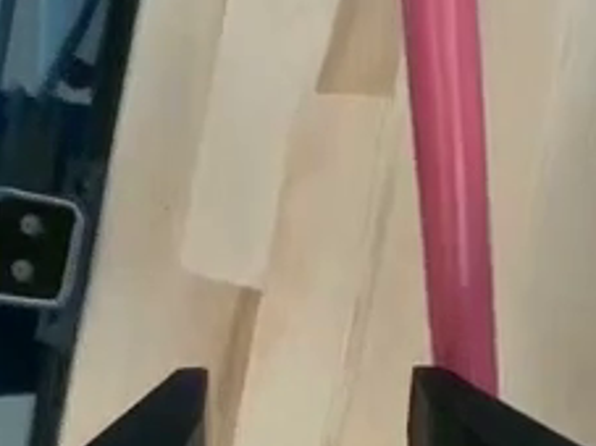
the surface at x=255, y=276 camera distance:
11.9 inches
camera range to the surface at x=513, y=19:
10.1 inches
the surface at x=550, y=85 distance to camera:
9.7 inches
measured depth of the surface at x=400, y=184:
10.7 inches
the surface at x=342, y=415 distance to camera:
10.7 inches
the surface at x=19, y=30 camera distance:
68.8 inches
the surface at x=282, y=337 camera depth:
11.4 inches
range the surface at x=513, y=19 to the surface at x=400, y=184:
2.3 inches
